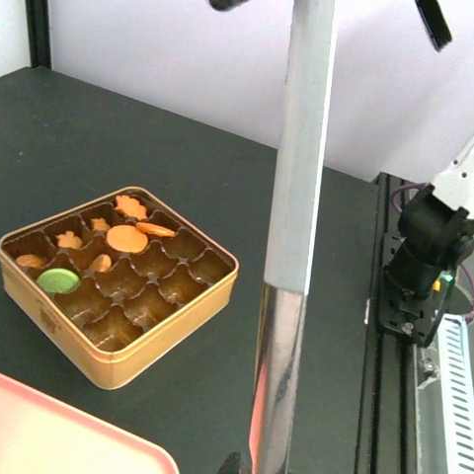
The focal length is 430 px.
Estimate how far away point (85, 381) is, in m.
0.386
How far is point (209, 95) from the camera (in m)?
0.834
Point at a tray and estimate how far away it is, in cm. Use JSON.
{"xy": [133, 306], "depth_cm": 41.2}
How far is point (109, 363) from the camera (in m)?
0.358
